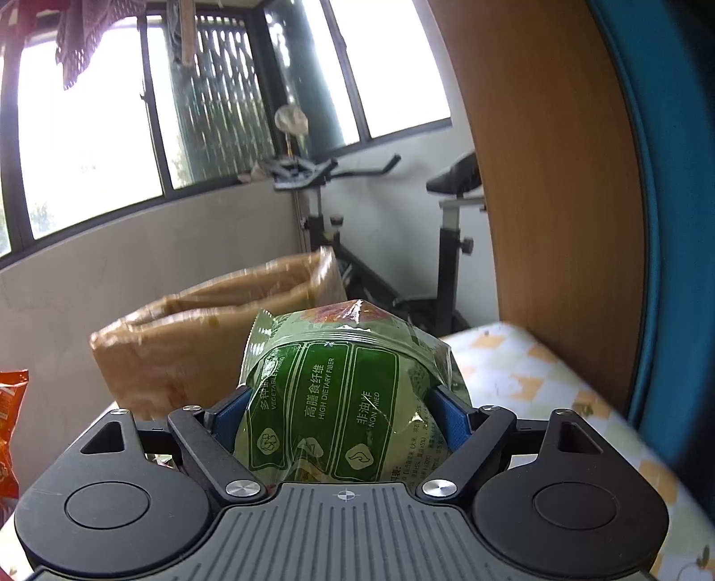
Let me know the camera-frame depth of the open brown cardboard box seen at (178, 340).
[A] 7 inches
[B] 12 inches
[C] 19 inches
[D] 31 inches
[B]
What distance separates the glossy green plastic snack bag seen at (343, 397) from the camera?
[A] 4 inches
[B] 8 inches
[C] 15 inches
[A]
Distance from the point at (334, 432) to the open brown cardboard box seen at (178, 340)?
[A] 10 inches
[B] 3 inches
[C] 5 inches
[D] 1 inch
[A]
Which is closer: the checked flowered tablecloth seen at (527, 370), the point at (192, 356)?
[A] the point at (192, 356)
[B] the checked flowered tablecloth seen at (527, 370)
[A]
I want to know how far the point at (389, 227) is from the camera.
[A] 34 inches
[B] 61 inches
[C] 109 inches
[B]
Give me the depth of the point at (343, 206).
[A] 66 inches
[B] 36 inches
[A]
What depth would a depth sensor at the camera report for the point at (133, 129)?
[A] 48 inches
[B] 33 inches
[A]
